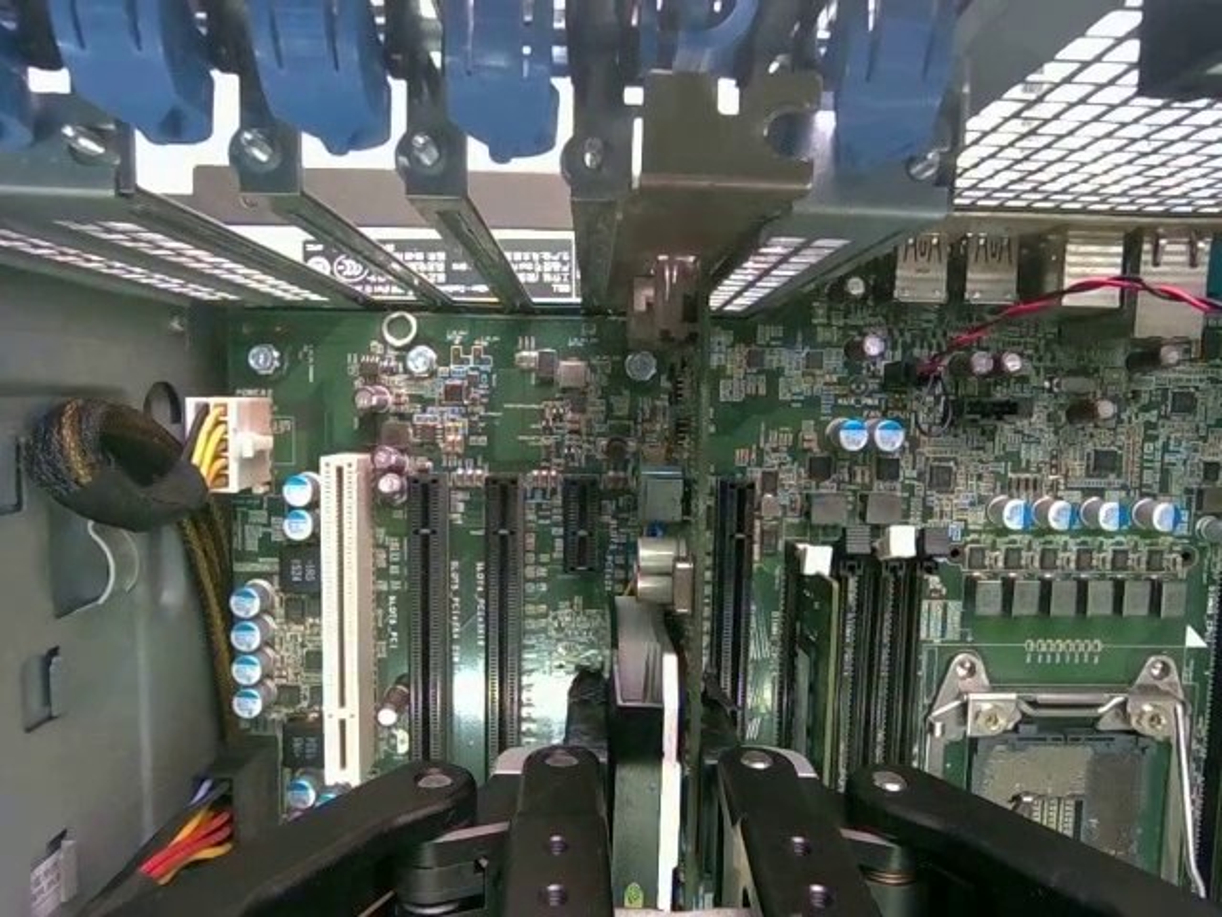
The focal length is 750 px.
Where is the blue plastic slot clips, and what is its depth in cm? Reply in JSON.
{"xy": [327, 79], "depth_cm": 7.8}
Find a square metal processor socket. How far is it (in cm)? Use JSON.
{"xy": [1049, 744], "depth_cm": 20.9}
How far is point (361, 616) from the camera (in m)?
0.20
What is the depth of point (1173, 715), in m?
0.21
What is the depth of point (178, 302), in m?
0.18
